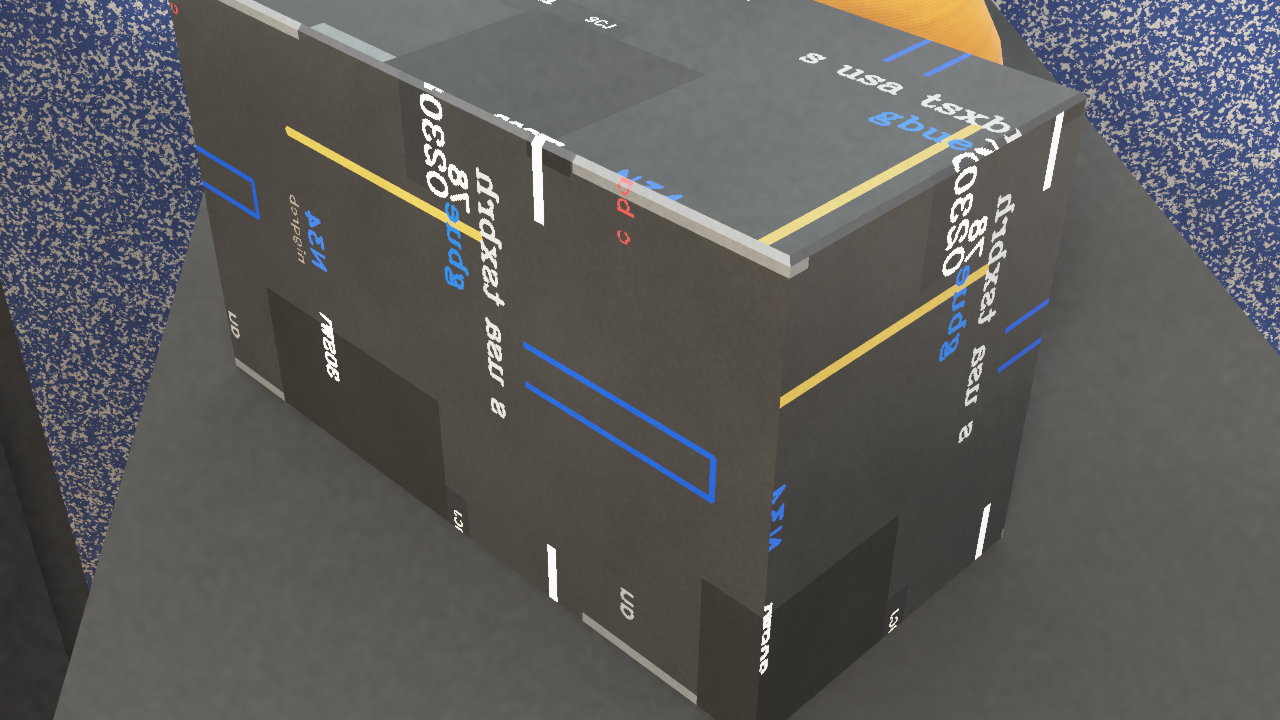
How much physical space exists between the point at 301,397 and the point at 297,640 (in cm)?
5.6

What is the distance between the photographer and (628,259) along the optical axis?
0.181 meters

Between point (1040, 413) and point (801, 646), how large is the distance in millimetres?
90

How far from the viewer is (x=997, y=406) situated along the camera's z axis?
219 millimetres

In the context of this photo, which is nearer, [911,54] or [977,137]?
[977,137]

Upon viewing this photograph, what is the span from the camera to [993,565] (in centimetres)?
23.8

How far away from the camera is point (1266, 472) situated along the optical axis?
25.8 centimetres

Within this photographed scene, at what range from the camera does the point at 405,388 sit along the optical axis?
0.775 feet

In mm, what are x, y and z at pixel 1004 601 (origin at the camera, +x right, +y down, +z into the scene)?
(57, 38, 231)

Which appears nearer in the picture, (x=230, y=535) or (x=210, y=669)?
(x=210, y=669)

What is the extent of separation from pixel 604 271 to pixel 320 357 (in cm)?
8.6

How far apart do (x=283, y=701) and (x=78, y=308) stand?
70.4cm

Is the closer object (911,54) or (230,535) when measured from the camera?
(911,54)

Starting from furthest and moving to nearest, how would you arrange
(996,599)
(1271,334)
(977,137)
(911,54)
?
(1271,334) → (996,599) → (911,54) → (977,137)

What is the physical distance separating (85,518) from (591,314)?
0.844m

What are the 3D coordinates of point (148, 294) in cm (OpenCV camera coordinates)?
(-28.4, -3.8, 84.8)

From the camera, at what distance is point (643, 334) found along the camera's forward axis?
18.5 cm

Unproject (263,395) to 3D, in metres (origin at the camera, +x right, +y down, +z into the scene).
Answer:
(-0.070, 0.007, 0.275)

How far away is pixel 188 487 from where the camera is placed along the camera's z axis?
253 mm

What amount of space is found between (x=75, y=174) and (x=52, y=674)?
51.5 cm

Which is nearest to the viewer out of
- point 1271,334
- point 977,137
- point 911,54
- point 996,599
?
point 977,137

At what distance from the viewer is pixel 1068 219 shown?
1.087 ft

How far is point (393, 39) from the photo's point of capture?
0.210 meters
